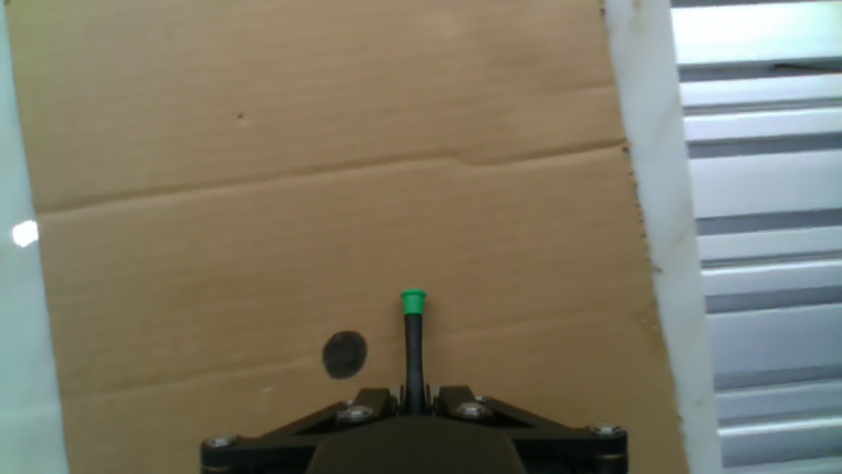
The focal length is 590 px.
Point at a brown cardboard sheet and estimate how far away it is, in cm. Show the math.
Position in the image: (303, 157)
Opposite edges: (42, 236), (642, 236)
Span in pixels = 642 − 42 = 600 px
Real span ≈ 28.9 cm
Distance from the camera = focal length × real span / span in pixels = 590 × 28.9 / 600 = 28.4 cm
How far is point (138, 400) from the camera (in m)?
0.279
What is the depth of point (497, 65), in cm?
29.6
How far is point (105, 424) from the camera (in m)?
0.278
